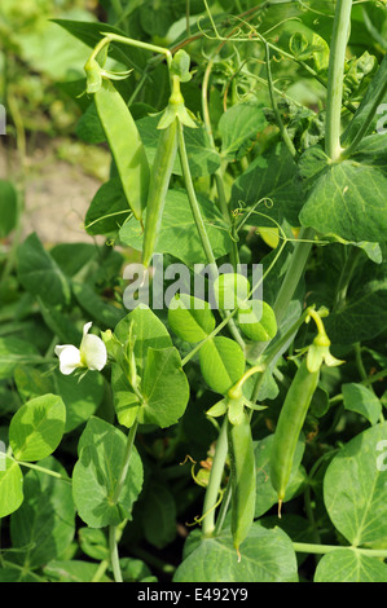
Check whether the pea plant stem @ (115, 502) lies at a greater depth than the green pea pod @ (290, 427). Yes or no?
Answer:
yes
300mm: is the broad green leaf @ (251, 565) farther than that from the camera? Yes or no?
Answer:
yes
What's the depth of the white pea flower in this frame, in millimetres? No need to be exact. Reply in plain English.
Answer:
480mm, roughly.
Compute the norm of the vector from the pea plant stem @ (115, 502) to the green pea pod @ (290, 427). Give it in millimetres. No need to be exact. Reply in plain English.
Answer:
Around 123mm, point to point.
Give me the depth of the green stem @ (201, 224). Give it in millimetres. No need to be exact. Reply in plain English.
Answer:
It's 478mm away.
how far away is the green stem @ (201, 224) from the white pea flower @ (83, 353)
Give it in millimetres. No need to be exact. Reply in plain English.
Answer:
I'd say 82mm.
